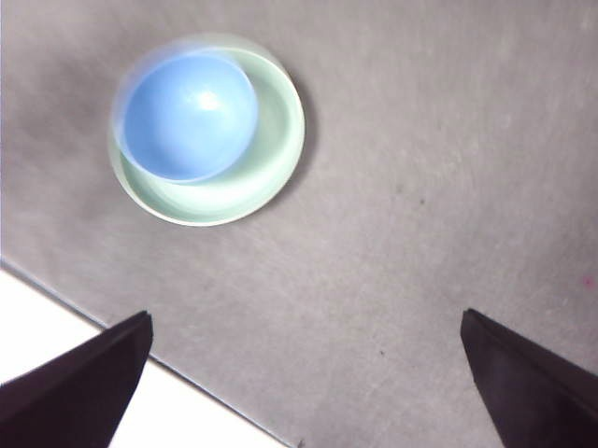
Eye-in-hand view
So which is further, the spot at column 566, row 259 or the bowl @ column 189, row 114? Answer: The bowl @ column 189, row 114
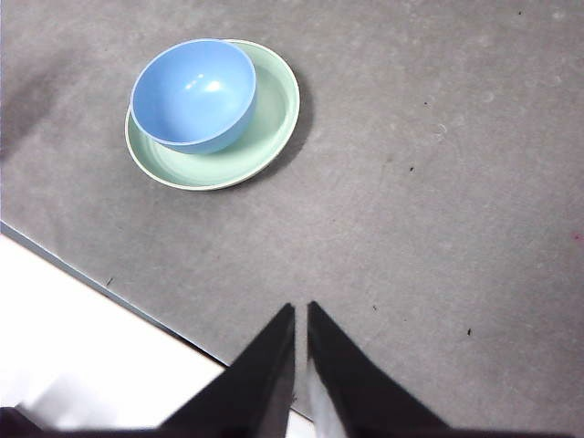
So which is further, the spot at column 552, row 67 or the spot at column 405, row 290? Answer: The spot at column 552, row 67
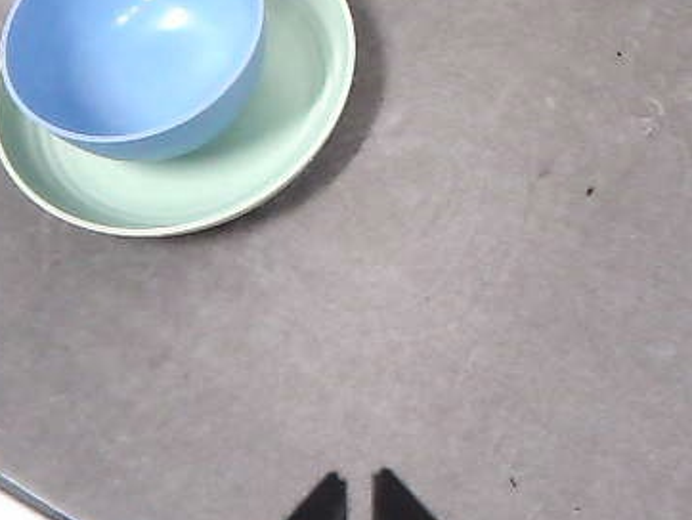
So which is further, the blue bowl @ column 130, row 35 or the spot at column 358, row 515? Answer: The blue bowl @ column 130, row 35
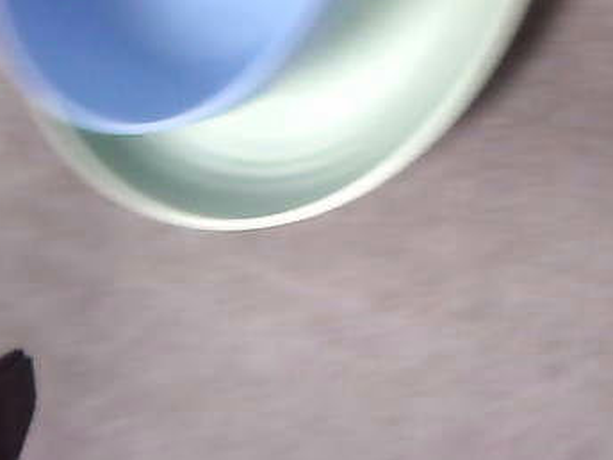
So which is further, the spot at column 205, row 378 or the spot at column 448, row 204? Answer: The spot at column 205, row 378
